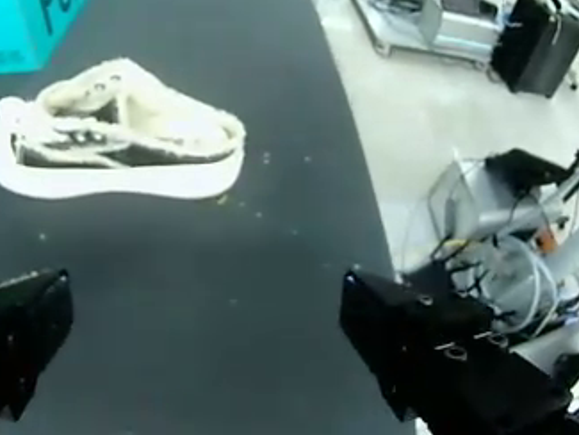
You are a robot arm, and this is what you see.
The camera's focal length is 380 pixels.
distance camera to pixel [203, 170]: 32.0 cm
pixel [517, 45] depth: 170.7 cm
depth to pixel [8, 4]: 29.9 cm
